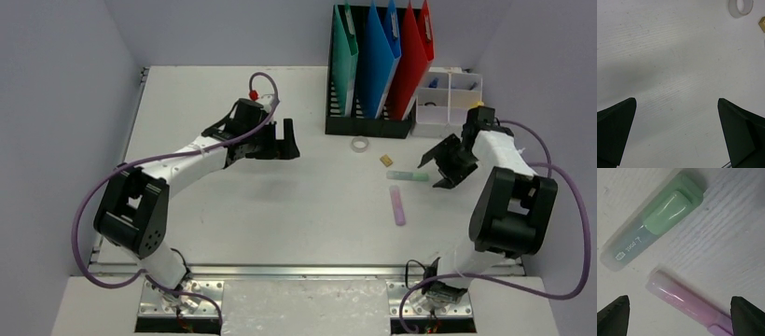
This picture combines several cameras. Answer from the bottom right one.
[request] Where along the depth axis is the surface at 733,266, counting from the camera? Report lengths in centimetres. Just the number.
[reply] 20.6
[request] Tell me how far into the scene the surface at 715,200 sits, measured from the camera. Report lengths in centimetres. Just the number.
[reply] 17.3
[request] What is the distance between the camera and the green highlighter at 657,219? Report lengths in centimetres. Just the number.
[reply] 17.5
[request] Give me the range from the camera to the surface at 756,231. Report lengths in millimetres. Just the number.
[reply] 179
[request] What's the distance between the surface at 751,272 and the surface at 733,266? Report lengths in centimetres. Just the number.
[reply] 1.5
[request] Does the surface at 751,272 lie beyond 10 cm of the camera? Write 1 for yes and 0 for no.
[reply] 1
